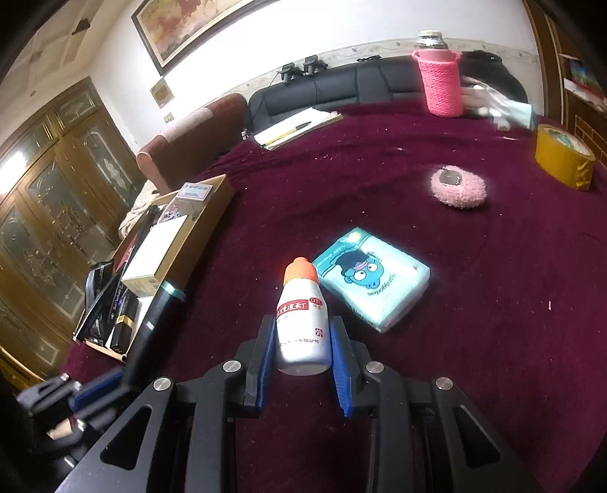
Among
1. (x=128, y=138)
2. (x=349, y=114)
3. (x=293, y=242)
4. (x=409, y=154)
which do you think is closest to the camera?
(x=293, y=242)

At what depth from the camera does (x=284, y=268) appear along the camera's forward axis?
0.698 feet

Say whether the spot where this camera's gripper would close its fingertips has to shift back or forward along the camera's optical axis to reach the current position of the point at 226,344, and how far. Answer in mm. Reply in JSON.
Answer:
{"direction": "forward", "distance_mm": 49}

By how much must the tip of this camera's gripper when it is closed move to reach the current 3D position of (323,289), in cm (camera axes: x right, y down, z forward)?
(1.7, -1.5, 5.1)

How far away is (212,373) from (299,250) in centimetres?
16.0

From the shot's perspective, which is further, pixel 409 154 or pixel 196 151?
pixel 196 151

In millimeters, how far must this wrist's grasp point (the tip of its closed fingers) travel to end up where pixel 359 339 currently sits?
43

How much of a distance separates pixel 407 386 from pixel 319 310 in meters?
0.058

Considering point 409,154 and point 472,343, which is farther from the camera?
point 409,154

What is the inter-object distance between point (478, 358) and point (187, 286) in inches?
11.18

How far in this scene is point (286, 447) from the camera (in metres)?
0.110

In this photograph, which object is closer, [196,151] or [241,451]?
[241,451]

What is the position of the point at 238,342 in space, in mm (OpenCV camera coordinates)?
(-50, 65, 176)

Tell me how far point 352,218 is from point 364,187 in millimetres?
54

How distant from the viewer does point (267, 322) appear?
113 mm

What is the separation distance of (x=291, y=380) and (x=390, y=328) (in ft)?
0.241

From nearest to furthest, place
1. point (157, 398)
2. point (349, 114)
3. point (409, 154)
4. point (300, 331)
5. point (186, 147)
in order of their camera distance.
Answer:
1. point (157, 398)
2. point (300, 331)
3. point (409, 154)
4. point (349, 114)
5. point (186, 147)

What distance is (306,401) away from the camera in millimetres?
128

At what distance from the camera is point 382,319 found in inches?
5.11

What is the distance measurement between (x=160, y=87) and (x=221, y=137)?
1.289m

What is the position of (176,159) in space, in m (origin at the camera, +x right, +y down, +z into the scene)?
(-0.752, -0.627, 1.177)

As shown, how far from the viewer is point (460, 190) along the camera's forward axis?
16.9 cm

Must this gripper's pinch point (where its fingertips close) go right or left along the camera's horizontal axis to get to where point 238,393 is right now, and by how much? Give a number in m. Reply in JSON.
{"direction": "left", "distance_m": 0.022}

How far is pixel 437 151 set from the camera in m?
0.255

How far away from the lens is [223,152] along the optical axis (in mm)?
1468

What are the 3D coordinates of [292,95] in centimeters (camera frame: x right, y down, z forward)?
(-4.6, -106.4, 121.4)

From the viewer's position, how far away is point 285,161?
0.381m
